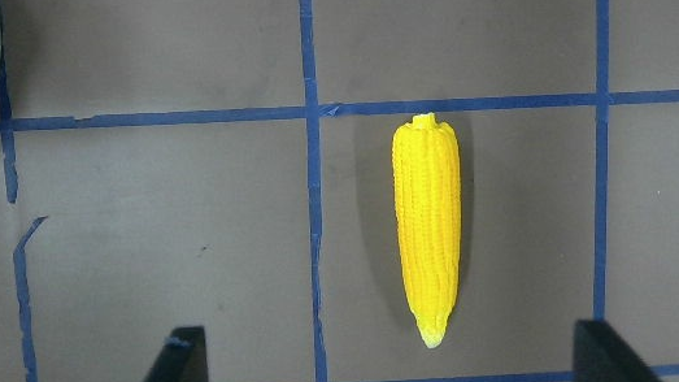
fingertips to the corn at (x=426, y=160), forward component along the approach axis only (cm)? 28.9 centimetres.
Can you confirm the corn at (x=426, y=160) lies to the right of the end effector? Yes
